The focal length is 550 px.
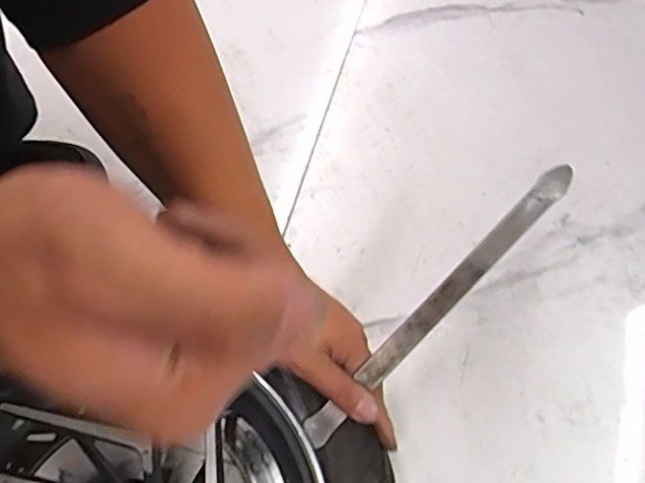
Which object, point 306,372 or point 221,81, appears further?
point 306,372

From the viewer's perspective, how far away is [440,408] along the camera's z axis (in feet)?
1.688

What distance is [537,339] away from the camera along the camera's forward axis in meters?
0.541

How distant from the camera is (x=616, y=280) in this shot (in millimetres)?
569

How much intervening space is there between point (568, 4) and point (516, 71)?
0.391 feet

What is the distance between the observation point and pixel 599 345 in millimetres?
540

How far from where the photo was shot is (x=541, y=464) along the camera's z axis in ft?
1.621

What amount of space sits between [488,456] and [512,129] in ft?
1.208

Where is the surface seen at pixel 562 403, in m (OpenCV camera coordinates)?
(0.222, 0.150, 0.513)

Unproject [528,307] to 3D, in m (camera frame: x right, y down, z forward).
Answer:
(0.207, 0.066, 0.556)

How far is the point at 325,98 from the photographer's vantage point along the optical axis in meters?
0.655

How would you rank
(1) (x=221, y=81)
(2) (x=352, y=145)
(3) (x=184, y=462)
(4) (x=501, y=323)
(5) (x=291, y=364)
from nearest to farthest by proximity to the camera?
(1) (x=221, y=81) < (5) (x=291, y=364) < (3) (x=184, y=462) < (4) (x=501, y=323) < (2) (x=352, y=145)

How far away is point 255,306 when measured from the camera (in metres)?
0.132

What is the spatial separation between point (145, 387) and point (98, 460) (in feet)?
1.135

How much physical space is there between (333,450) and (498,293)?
244 millimetres

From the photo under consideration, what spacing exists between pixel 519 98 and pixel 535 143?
77mm

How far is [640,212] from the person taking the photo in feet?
1.970

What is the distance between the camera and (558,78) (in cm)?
68.7

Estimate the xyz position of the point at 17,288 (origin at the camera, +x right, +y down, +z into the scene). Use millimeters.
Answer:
(-74, 11, 134)

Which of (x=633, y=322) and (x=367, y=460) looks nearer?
(x=367, y=460)

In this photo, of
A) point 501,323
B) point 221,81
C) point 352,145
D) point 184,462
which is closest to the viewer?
point 221,81

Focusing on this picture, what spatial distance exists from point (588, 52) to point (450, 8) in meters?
0.181

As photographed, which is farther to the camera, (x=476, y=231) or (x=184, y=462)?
(x=476, y=231)
